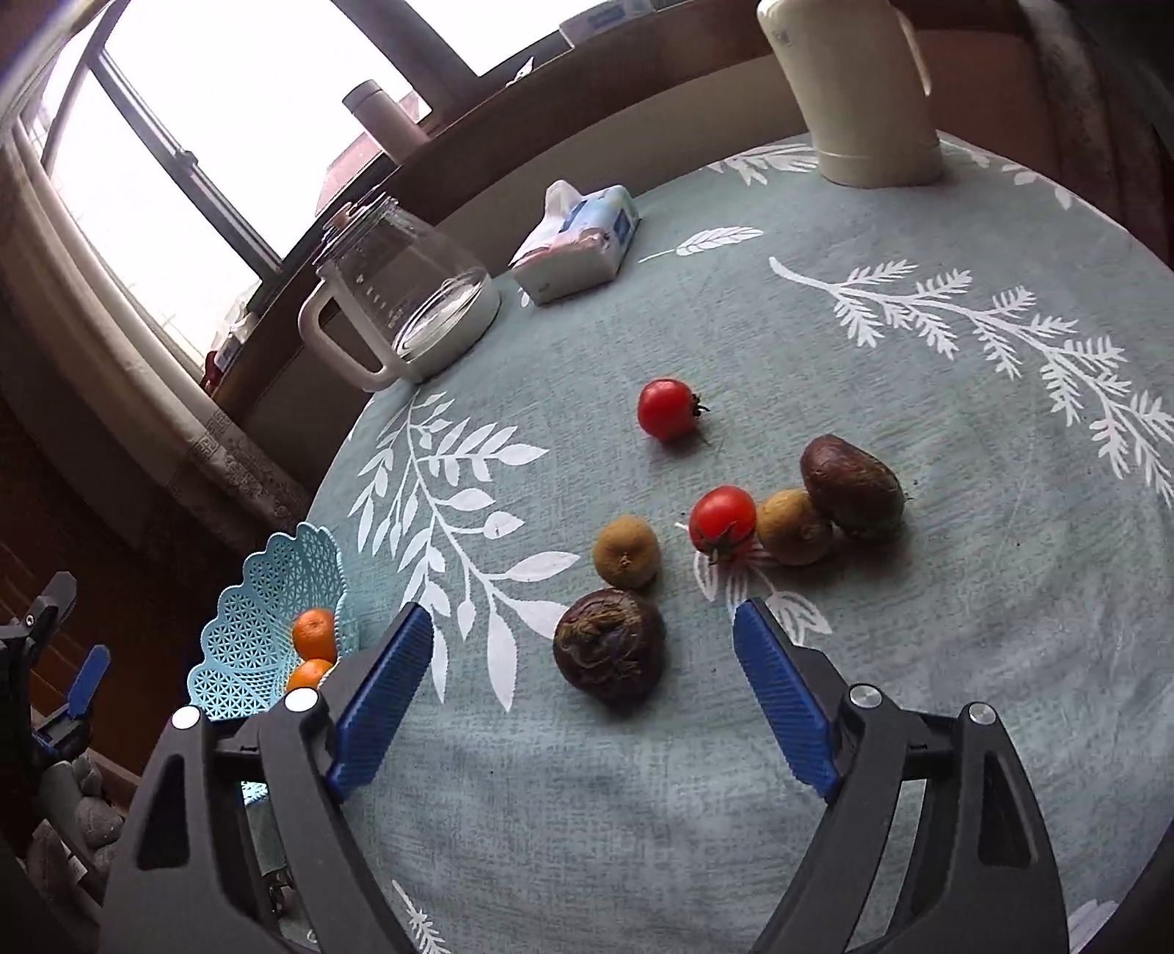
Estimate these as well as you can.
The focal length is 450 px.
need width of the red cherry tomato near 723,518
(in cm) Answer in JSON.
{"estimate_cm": 2.5}
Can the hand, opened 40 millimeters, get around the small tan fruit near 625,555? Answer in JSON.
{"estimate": true}
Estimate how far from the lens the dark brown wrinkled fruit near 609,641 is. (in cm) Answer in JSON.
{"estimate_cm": 14.9}
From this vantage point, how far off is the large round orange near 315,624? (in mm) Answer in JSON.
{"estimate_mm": 241}
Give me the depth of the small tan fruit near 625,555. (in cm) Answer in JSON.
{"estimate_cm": 16.8}
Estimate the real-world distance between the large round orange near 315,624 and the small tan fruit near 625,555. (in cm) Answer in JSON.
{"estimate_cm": 20.8}
